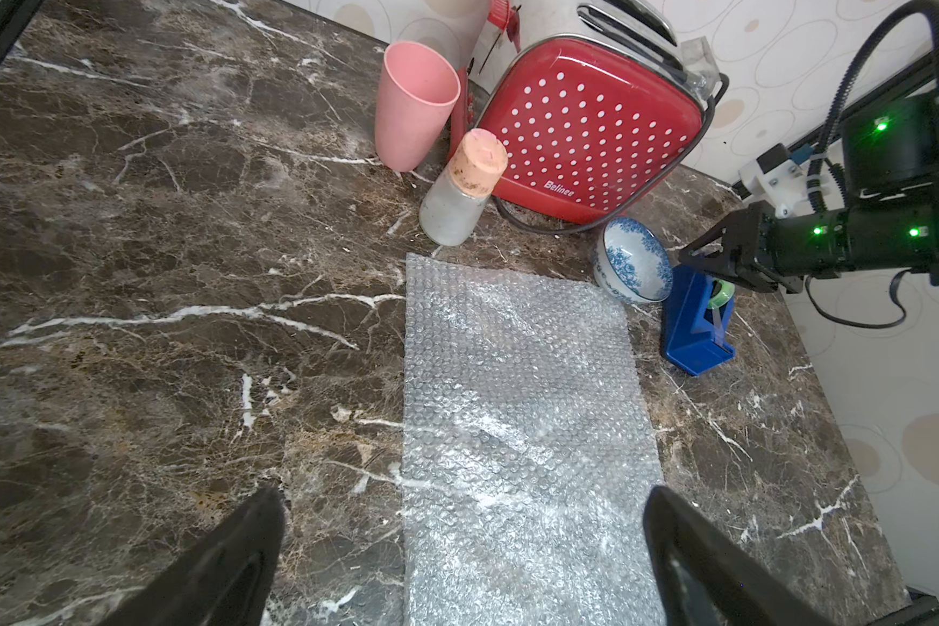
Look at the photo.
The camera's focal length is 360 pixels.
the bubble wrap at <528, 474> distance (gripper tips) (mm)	284
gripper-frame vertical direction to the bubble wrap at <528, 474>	down
